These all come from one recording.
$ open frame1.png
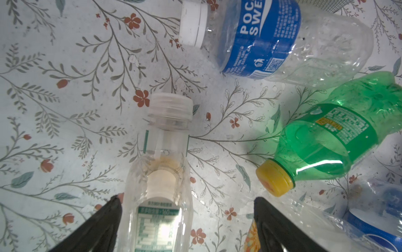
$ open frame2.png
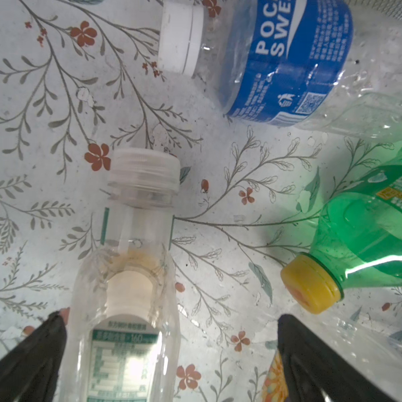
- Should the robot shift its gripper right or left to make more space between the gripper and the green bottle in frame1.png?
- left
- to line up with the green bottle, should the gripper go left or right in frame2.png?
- right
